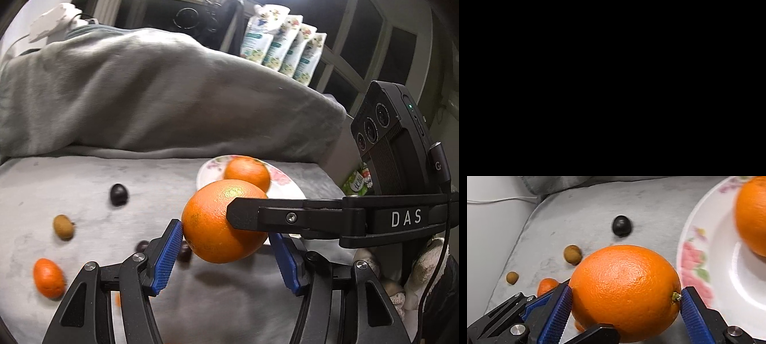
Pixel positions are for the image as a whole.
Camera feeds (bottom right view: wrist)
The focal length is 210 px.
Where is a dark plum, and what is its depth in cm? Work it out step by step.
Location: (621, 225)
Edge pixels: (614, 219), (629, 234)
Span in pixels = sqrt((629 - 614)^2 + (234 - 219)^2) = 21 px
True span: about 2.9 cm
Distance = focal length * true span / span in pixels = 210 * 2.9 / 21 = 29.0 cm
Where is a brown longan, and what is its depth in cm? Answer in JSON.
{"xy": [572, 254], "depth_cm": 29.7}
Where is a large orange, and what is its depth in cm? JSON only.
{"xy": [626, 293], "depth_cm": 10.6}
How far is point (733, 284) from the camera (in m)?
0.159
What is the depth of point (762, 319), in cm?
12.6
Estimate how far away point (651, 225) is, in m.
0.259
